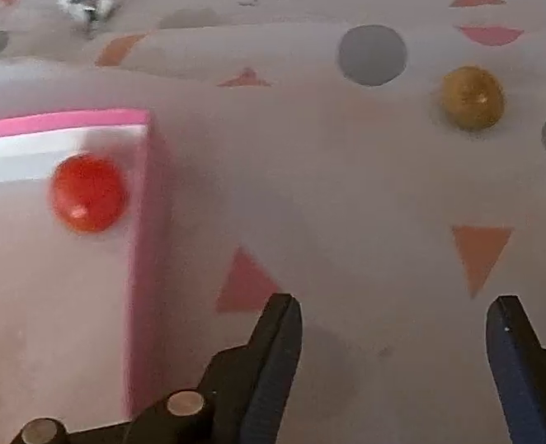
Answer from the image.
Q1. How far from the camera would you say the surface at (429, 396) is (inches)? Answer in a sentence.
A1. It's 5.8 inches away.

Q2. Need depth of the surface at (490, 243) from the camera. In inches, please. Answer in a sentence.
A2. I'd estimate 6.8 inches.

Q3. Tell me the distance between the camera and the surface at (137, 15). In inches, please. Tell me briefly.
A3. Depth: 10.1 inches.

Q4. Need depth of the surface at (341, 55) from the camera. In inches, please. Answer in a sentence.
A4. Its depth is about 8.4 inches.

